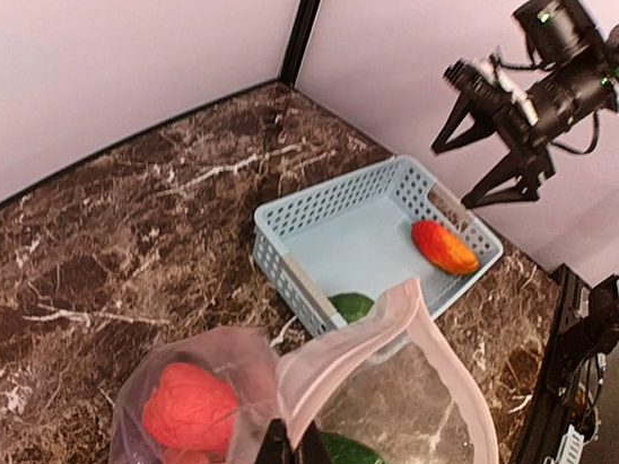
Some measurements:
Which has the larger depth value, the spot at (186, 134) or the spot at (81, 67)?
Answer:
spot at (186, 134)
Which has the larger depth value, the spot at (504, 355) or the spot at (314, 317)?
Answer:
spot at (504, 355)
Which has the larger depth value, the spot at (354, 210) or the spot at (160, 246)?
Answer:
spot at (354, 210)
